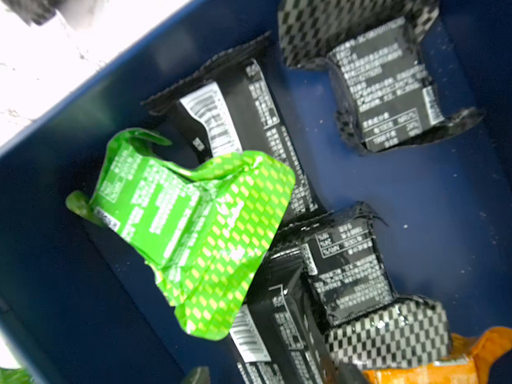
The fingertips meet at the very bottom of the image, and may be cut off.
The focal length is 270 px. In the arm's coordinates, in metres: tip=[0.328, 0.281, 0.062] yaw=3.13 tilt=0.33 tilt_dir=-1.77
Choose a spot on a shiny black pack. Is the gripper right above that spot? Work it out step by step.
Shiny black pack: at (290, 346)
Where the gripper would land: (269, 348)
Gap right in the image ≈ 0.009 m
Gap up in the image ≈ 0.003 m
Image right, in the arm's axes = (cos(yaw), sin(yaw)) = (cos(3.13), sin(3.13)) = (-1.000, 0.012)
Image up, in the arm's axes = (-sin(yaw), cos(yaw)) = (-0.012, -1.000)
Move = gap right × image right + gap up × image up = 0.009 × (-1.000, 0.012) + 0.003 × (-0.012, -1.000) = (-0.009, -0.003) m
New position = tip + move = (0.328, 0.281) + (-0.009, -0.003) = (0.319, 0.278) m
Distance to move = √((-0.009)² + (-0.003)²) = 0.009 m
Lined up (within 0.02 m)? 0.009 < 0.02, so yes
